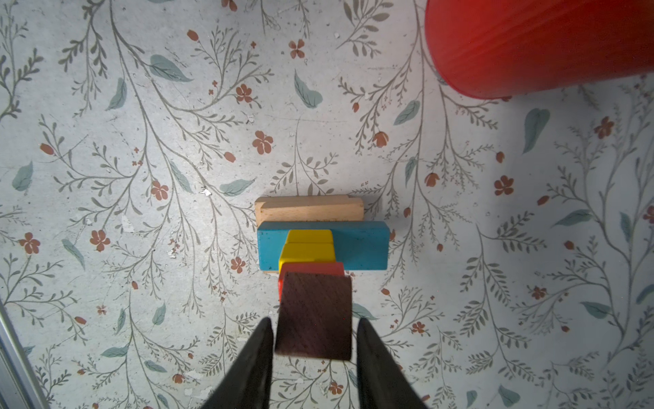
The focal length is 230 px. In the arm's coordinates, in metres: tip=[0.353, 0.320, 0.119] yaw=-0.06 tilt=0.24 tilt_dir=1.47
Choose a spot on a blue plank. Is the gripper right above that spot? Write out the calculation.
Blue plank: pixel (359, 237)
Going straight down, the gripper lands at: (312, 332)
Offset right in the picture ≈ 0.032 m
Offset up in the picture ≈ 0.013 m
Picture right, in the arm's axes = (cos(yaw), sin(yaw)) = (cos(-0.06), sin(-0.06)) = (0.998, -0.060)
Picture up, in the arm's axes = (-sin(yaw), cos(yaw)) = (0.060, 0.998)
Move = offset right × picture right + offset up × picture up = 0.032 × (0.998, -0.060) + 0.013 × (0.060, 0.998) = (0.033, 0.011) m
Goal = tip + move = (0.353, 0.320) + (0.033, 0.011) = (0.386, 0.331) m
Length of the move = √(0.033² + 0.011²) = 0.035 m
Lined up (within 0.02 m)? 0.035 ≥ 0.02, so no
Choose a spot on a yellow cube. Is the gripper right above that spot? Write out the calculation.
Yellow cube: pixel (296, 252)
Going straight down, the gripper lands at: (312, 332)
Offset right in the picture ≈ -0.008 m
Offset up in the picture ≈ 0.018 m
Picture right, in the arm's axes = (cos(yaw), sin(yaw)) = (cos(-0.06), sin(-0.06)) = (0.998, -0.060)
Picture up, in the arm's axes = (-sin(yaw), cos(yaw)) = (0.060, 0.998)
Move = offset right × picture right + offset up × picture up = -0.008 × (0.998, -0.060) + 0.018 × (0.060, 0.998) = (-0.007, 0.018) m
Goal = tip + move = (0.353, 0.320) + (-0.007, 0.018) = (0.346, 0.338) m
Length of the move = √((-0.007)² + 0.018²) = 0.019 m
Lined up (within 0.02 m)? 0.019 < 0.02, so yes
